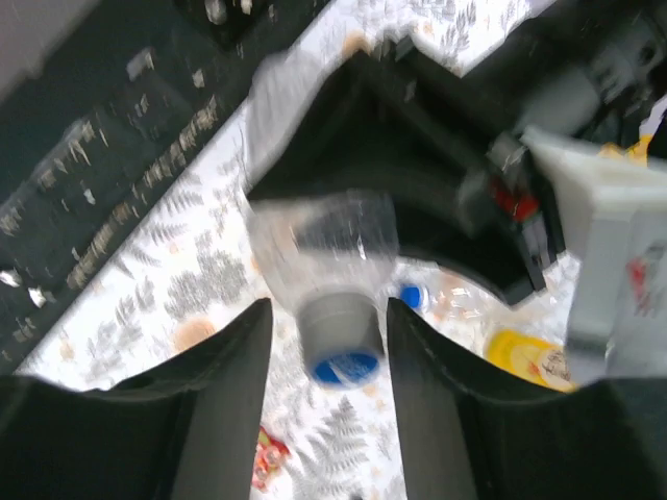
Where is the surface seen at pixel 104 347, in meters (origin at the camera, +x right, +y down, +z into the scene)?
(-0.213, 0.086, 0.377)

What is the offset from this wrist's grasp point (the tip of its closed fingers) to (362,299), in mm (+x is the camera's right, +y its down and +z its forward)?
(12, -3, 1)

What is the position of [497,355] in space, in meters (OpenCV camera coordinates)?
(0.224, 0.139, 0.558)

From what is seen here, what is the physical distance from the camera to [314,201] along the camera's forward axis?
0.167 metres

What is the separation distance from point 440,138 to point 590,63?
0.211ft

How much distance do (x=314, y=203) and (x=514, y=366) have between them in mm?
469

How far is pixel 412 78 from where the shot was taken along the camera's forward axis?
151 mm

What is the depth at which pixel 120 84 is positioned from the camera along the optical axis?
1.194 feet

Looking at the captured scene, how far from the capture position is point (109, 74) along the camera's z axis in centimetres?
36.0

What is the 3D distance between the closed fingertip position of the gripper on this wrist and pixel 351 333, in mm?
16

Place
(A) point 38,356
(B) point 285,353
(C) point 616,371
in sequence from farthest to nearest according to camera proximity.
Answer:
1. (B) point 285,353
2. (A) point 38,356
3. (C) point 616,371

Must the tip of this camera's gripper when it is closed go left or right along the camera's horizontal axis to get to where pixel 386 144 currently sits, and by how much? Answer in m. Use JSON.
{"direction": "right", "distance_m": 0.020}

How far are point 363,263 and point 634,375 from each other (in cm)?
9.4

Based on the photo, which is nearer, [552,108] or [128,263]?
[552,108]

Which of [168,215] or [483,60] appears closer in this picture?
[483,60]

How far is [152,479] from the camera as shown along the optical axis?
0.047 m

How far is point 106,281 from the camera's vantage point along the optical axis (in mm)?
373

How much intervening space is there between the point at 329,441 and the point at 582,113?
45.0 centimetres

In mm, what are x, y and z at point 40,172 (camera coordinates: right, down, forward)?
(-250, -70, 345)

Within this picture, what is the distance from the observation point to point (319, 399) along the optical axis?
18.76 inches

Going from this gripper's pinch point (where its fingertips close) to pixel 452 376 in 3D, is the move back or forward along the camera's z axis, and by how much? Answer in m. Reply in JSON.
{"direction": "back", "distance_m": 0.070}

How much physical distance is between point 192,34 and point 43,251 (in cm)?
24.1

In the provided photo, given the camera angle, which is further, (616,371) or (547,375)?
(547,375)

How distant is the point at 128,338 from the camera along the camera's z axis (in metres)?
0.384

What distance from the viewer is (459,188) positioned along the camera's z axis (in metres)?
0.113

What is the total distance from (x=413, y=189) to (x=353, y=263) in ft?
0.132

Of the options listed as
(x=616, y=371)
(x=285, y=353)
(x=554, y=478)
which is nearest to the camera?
(x=554, y=478)
